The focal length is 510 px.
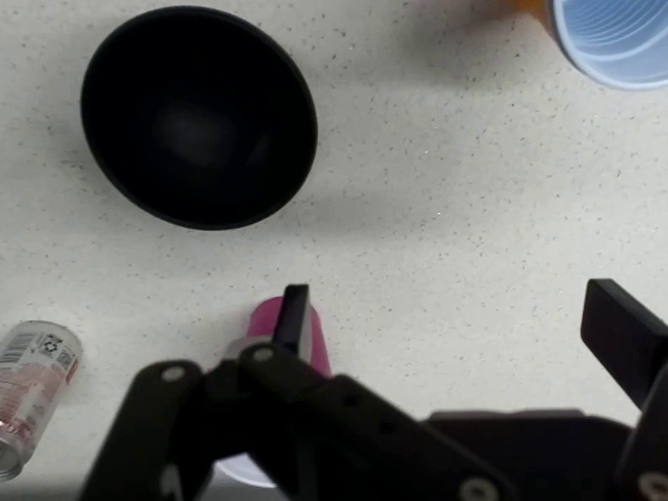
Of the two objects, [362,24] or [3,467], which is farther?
[3,467]

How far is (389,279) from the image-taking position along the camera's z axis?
1.343 feet

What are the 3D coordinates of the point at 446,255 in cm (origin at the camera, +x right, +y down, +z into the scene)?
(8.9, 0.4, 40.0)

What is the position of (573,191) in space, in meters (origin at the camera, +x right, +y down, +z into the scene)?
(0.180, -0.045, 0.374)

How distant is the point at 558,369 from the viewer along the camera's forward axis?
47.8cm

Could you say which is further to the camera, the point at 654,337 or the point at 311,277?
the point at 311,277

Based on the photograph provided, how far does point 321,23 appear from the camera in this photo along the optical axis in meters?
0.30

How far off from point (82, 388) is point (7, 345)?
88 mm

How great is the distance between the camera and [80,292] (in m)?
0.40

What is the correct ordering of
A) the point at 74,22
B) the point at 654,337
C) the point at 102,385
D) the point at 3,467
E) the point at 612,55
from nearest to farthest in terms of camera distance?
1. the point at 654,337
2. the point at 612,55
3. the point at 74,22
4. the point at 3,467
5. the point at 102,385

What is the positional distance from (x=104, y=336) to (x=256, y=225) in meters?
0.17

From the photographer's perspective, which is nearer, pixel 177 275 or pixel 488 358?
pixel 177 275

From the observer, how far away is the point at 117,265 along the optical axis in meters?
0.39

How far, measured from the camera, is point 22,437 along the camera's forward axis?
1.123 feet

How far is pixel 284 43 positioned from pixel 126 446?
273 mm

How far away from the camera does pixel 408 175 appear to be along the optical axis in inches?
14.22

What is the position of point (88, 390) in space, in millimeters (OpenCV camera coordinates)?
(-216, 124, 458)

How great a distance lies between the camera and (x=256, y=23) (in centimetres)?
30.3

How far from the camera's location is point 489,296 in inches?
16.72

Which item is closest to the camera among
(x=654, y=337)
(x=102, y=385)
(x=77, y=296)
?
(x=654, y=337)

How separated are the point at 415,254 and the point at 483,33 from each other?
16.6 centimetres

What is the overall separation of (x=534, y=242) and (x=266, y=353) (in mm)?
335

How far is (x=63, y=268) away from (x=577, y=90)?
388 millimetres
